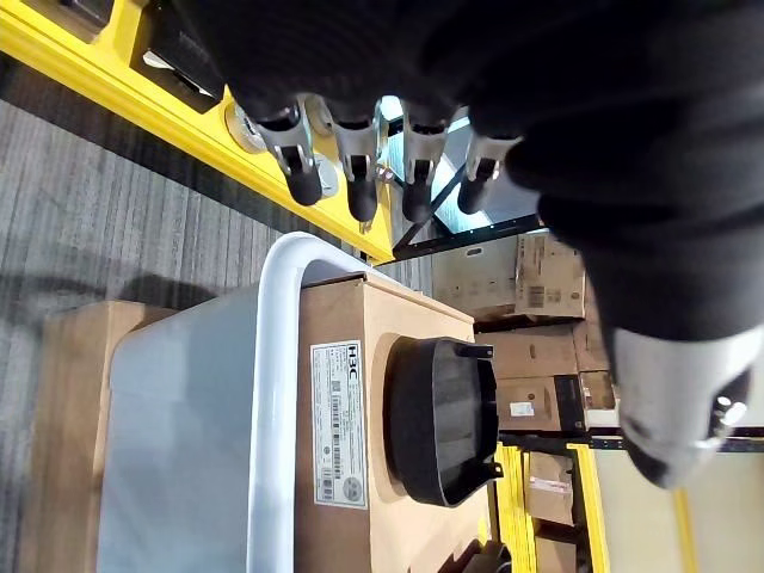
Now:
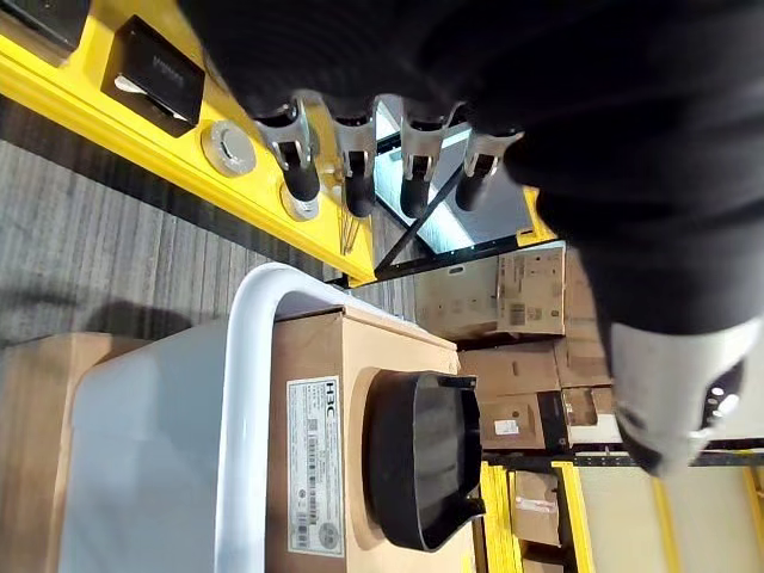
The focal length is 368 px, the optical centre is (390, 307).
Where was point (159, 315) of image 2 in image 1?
[186, 289]
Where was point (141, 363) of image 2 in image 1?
[174, 329]
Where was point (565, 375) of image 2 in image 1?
[583, 359]
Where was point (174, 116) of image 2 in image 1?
[200, 91]
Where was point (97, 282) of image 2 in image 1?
[128, 256]
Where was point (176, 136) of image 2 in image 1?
[201, 112]
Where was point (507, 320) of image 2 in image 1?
[526, 302]
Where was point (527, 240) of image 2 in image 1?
hidden
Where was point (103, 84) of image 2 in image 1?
[131, 59]
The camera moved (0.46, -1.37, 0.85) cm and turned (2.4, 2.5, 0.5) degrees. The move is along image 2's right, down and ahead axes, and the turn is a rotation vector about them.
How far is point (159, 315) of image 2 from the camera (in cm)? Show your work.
Same point in image 1: (186, 289)
Lens distortion: small
Corrected for the turn = (186, 289) rotated by (-2.4, -2.5, -0.5) degrees = (165, 306)
Disparity in y = 306 - 315 = -9 px, too small to triangulate
Depth: about 62.2 cm
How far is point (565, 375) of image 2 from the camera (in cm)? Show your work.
Same point in image 1: (583, 359)
Lens distortion: small
Corrected for the turn = (583, 359) rotated by (-2.4, -2.5, -0.5) degrees = (565, 372)
Disparity in y = 372 - 375 = -3 px, too small to triangulate
Depth: about 164.4 cm
